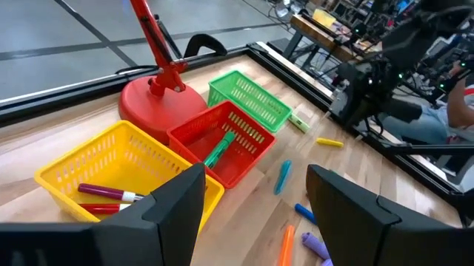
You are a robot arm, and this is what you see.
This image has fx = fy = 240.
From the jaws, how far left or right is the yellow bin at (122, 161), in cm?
Left: 16.2 cm.
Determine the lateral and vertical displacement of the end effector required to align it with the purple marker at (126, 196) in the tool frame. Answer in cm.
Left: 14.0 cm and down: 10.5 cm.
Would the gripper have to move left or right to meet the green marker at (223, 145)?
Left.
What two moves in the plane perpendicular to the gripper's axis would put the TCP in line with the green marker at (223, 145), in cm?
Left: 3.6 cm and down: 9.6 cm.
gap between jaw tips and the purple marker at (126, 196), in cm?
22.2 cm.
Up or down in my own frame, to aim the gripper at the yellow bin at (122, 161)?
Down.
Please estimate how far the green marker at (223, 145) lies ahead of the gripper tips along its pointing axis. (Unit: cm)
27.0 cm.
